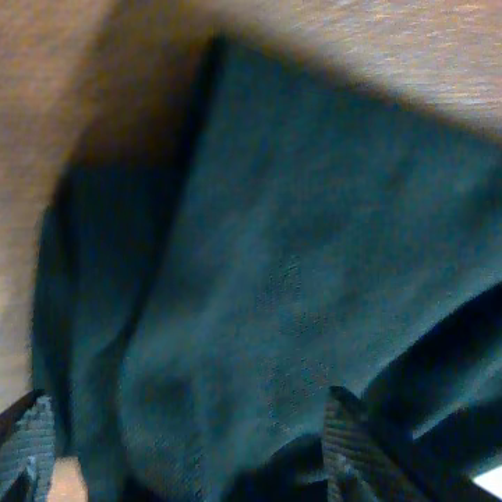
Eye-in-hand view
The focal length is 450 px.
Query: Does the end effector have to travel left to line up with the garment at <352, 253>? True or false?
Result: False.
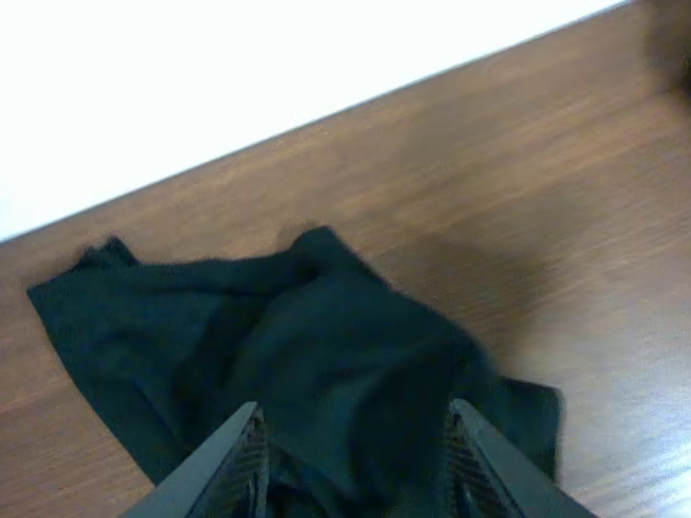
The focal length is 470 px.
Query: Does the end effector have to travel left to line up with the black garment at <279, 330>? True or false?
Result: True.
